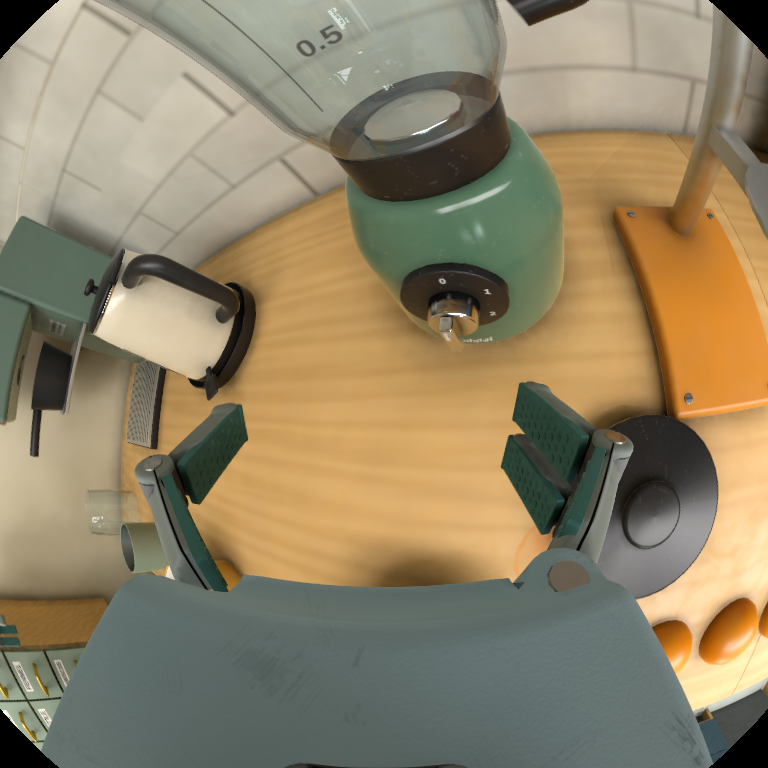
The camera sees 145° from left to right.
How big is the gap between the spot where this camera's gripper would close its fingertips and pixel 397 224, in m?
0.106

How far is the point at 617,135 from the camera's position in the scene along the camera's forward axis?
218 millimetres

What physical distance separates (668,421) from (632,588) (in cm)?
13.0

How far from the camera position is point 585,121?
227 mm

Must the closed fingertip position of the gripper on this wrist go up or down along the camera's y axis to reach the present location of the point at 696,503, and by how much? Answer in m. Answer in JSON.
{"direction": "down", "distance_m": 0.071}

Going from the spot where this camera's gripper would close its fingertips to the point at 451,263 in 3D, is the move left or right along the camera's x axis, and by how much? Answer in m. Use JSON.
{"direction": "right", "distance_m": 0.040}

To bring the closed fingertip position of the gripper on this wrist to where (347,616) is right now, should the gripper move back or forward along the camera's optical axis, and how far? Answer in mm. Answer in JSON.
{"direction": "back", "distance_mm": 98}

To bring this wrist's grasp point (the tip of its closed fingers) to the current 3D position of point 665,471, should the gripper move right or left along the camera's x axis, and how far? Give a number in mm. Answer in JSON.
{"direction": "right", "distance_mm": 208}

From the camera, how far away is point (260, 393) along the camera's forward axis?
372 millimetres

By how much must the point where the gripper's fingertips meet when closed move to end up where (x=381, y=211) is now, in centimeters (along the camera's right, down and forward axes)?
(0.1, -11.3, 1.9)

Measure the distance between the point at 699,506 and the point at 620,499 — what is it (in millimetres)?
77

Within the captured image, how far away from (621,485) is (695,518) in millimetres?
80

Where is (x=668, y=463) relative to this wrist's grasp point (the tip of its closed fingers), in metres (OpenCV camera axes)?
(0.211, 0.040, 0.017)

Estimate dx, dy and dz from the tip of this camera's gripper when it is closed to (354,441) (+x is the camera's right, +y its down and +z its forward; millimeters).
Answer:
(-27, 39, 166)

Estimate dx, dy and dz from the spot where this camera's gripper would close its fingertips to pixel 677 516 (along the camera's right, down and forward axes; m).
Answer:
(0.208, 0.074, -0.004)

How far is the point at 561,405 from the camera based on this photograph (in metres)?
0.097

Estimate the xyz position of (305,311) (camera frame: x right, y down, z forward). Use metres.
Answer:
(-0.099, -0.091, 0.366)

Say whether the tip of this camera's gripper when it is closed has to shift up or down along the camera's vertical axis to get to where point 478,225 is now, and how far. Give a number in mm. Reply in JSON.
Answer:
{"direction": "up", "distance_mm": 100}

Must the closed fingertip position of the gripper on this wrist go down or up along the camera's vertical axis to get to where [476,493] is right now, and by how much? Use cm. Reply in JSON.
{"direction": "down", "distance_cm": 7.3}

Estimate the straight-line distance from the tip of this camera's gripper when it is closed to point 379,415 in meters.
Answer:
0.161
